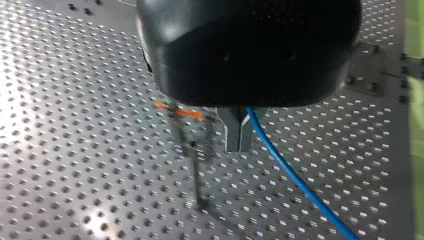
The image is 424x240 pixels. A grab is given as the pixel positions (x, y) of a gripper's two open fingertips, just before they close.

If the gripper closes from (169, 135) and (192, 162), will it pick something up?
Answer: No

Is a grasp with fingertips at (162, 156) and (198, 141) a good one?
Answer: Yes

